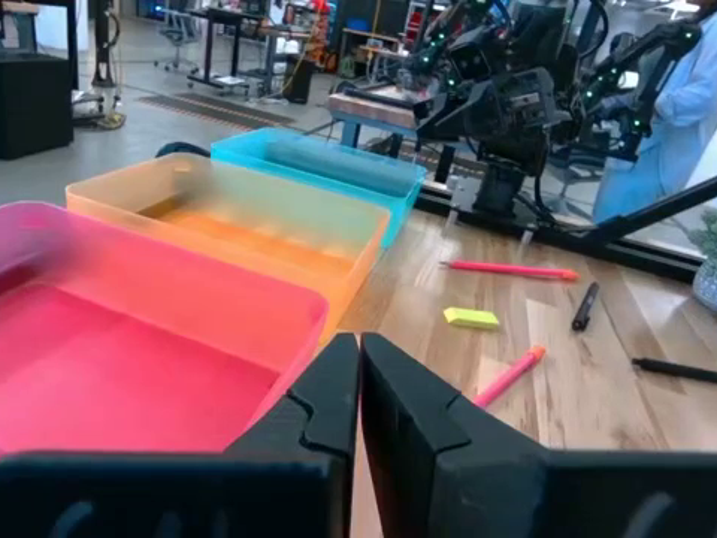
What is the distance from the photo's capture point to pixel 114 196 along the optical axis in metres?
0.444

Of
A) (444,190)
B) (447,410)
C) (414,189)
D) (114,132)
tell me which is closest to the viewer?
(447,410)

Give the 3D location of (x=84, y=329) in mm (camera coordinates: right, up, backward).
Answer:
(-196, -43, -330)

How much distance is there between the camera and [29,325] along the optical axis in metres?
0.321

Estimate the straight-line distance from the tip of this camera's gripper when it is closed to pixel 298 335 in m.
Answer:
0.222

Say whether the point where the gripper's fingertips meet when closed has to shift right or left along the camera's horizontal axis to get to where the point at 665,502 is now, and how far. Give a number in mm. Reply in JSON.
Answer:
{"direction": "right", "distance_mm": 22}

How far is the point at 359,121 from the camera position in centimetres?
170.2

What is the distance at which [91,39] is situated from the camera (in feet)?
10.764

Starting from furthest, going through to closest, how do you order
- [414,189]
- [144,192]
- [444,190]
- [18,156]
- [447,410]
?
[18,156]
[444,190]
[414,189]
[144,192]
[447,410]

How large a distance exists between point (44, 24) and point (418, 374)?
13.031 feet

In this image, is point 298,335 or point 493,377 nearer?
point 298,335

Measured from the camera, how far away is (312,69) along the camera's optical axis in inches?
163.70

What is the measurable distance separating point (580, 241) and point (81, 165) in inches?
108.73

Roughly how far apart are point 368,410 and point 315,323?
0.735 ft

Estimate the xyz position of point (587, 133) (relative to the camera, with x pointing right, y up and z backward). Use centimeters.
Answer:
(25.4, 15.0, -55.8)

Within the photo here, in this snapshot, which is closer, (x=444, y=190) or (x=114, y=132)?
(x=444, y=190)

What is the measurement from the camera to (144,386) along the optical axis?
29.8 centimetres

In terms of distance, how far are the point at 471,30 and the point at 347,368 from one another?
59.9cm

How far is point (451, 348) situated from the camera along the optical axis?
41.6 cm

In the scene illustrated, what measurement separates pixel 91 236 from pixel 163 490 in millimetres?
363

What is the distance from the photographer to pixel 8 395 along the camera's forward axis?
0.872ft

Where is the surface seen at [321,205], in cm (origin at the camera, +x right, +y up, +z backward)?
(-4.0, 6.8, -51.7)

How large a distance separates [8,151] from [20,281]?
2.697 meters

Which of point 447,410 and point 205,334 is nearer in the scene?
point 447,410

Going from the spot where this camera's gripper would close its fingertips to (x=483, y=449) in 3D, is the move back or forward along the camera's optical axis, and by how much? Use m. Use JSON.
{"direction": "back", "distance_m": 0.050}

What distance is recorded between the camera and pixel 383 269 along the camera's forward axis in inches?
20.63

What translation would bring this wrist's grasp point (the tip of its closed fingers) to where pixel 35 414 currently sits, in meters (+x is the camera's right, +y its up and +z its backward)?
(-0.186, -0.063, -0.149)
